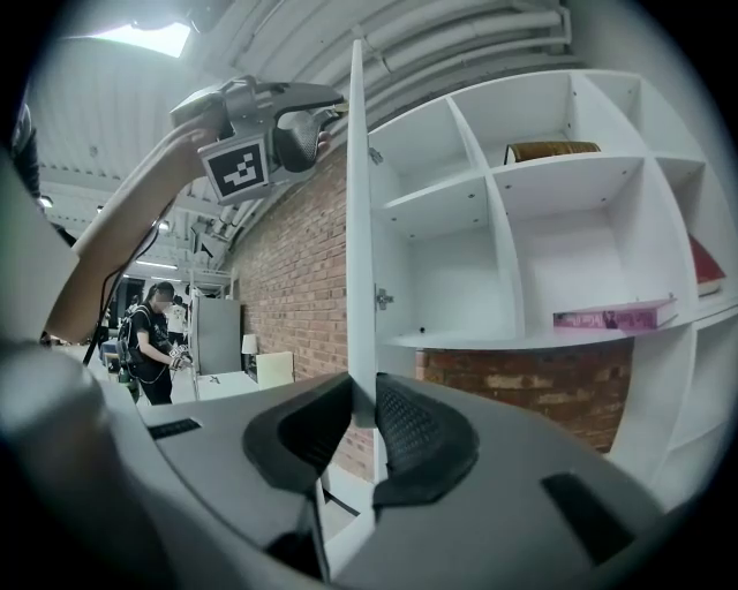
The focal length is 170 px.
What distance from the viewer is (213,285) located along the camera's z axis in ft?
8.246

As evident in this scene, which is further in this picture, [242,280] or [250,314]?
[242,280]

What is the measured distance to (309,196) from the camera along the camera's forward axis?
122.9 cm

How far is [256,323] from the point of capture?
1.640m

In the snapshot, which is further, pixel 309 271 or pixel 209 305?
pixel 209 305

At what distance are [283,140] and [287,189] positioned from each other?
5.796 feet

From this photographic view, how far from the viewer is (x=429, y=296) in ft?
1.796

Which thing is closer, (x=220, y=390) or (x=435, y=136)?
(x=435, y=136)

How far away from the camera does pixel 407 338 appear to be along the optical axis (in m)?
0.337

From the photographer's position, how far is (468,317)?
0.469 meters

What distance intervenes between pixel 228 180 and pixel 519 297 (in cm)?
38.0

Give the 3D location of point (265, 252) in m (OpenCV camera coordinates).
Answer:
(-1.029, -0.376, 1.641)

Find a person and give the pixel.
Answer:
[151,340]

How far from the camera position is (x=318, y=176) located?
1192 mm

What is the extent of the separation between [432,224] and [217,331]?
7.643ft

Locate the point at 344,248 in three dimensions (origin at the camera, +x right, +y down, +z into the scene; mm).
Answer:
(-116, -222, 924)

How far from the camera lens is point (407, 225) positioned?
1.580 ft

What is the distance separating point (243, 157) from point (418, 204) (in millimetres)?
366
